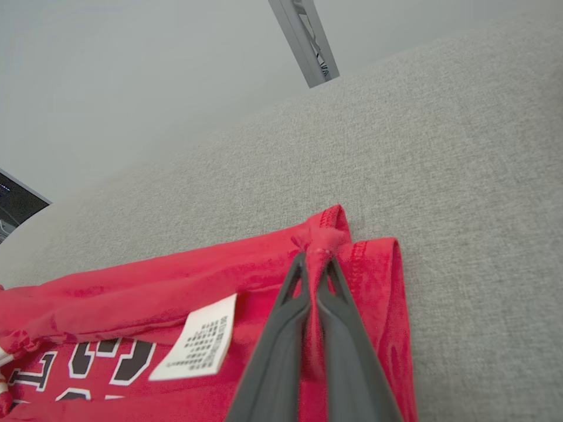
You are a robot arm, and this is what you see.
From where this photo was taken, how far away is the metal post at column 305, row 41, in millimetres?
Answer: 554 mm.
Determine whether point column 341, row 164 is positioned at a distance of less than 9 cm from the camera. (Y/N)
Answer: N.
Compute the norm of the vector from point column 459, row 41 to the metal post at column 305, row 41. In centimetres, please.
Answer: 37.2 cm.
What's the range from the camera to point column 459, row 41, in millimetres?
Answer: 239 mm.
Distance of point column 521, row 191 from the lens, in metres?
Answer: 0.121 m.
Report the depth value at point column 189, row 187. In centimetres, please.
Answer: 30.4 cm.
